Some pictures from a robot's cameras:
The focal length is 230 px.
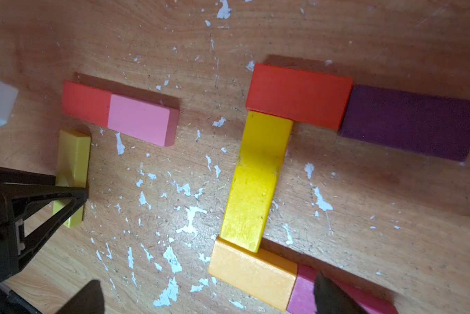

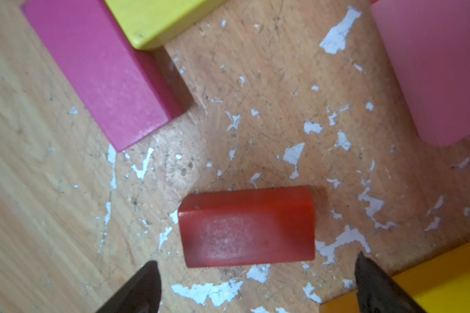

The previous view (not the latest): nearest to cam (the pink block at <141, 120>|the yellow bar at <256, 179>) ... the yellow bar
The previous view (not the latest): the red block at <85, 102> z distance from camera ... 8.4 inches
